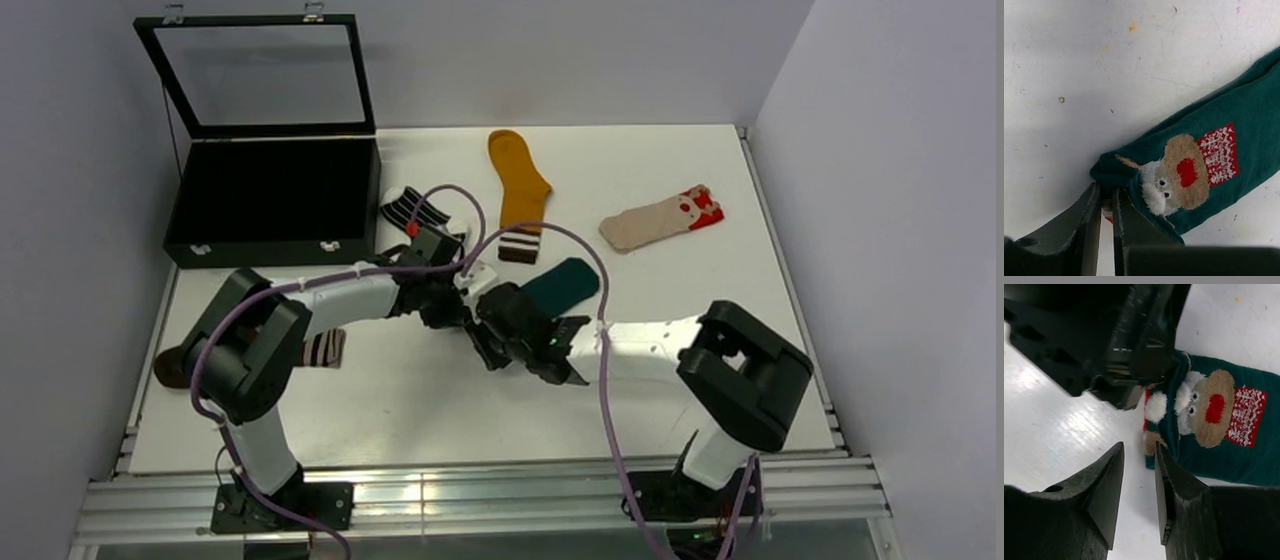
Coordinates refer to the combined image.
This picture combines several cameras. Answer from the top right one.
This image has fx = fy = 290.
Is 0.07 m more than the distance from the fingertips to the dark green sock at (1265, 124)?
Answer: no
